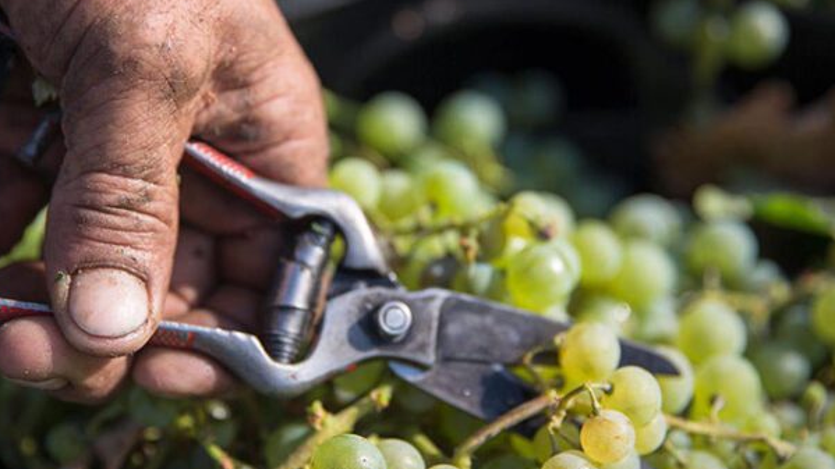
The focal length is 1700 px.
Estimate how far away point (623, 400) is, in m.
0.34
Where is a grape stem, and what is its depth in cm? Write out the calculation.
Location: (731, 434)
Edges: (664, 418), (795, 448)
Size in the image = sqrt((795 - 664)^2 + (448 - 418)^2) = 134 px
Actual size: about 2.9 cm
Distance from the camera = focal length * actual size / size in the image = 1700 * 2.9 / 134 = 36.8 cm
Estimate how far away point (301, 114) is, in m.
0.37
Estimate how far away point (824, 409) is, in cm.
41.1
